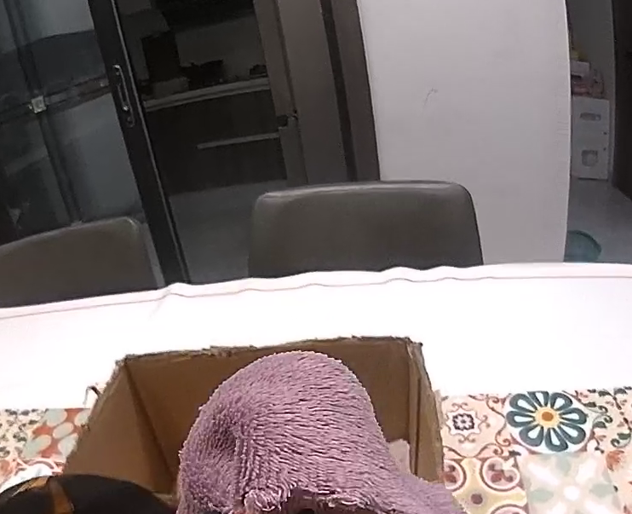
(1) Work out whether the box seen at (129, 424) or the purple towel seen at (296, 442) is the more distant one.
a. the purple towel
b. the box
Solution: b. the box
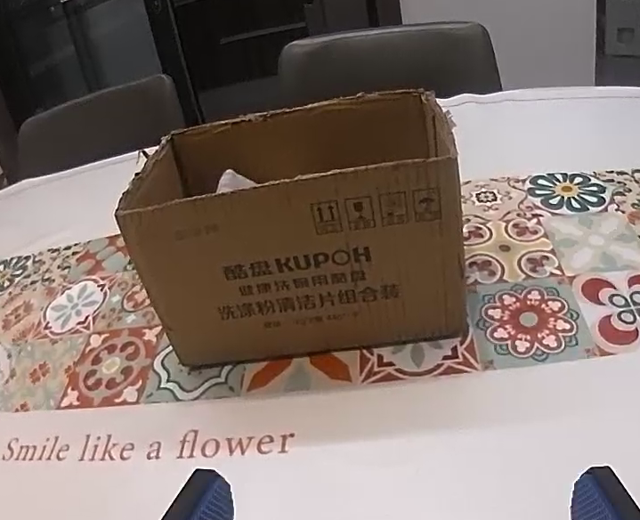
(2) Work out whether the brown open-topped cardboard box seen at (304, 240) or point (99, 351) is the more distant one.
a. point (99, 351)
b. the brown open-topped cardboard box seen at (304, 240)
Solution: a. point (99, 351)
